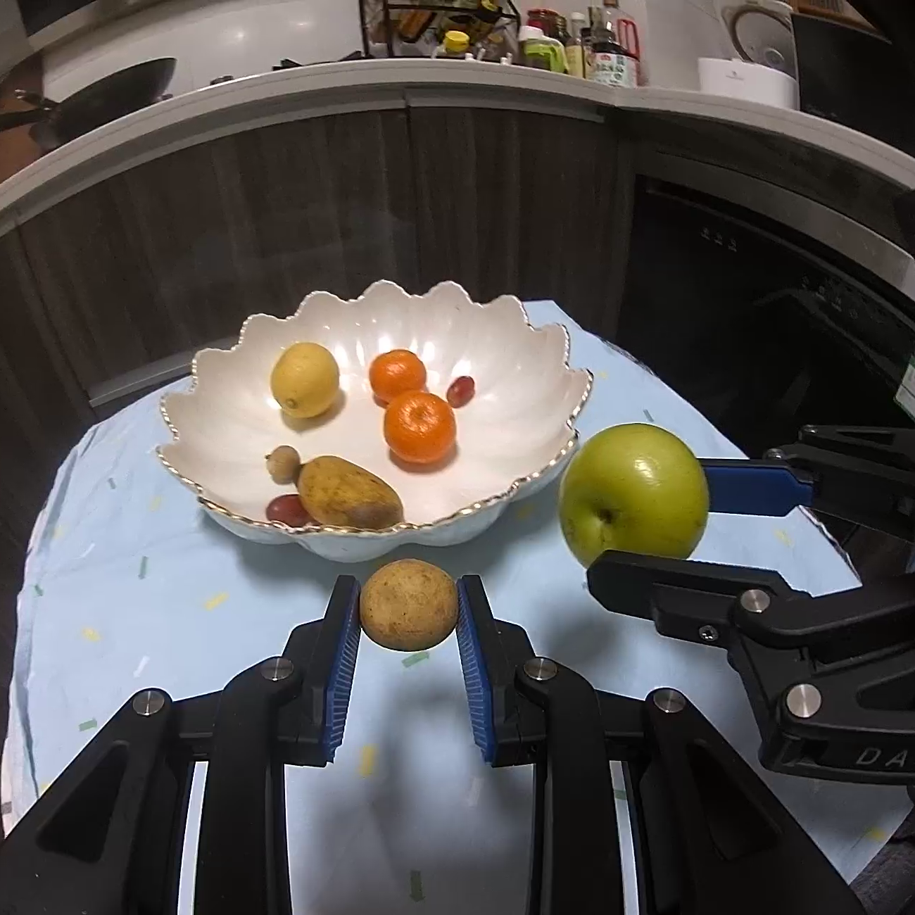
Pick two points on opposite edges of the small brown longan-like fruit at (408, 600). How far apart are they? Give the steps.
Physical size ≈ 2.5 cm
Edge pixels: (408, 558), (408, 652)
Size in pixels = 652 - 558 = 94 px
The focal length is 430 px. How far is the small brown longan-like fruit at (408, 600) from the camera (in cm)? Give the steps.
Depth = focal length * physical size / size in pixels = 430 * 2.5 / 94 = 11.4 cm
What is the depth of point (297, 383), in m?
0.296
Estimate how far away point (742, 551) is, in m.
0.211
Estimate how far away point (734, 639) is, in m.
0.068
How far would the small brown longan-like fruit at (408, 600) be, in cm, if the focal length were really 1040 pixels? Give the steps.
Depth = focal length * physical size / size in pixels = 1040 * 2.5 / 94 = 27.7 cm
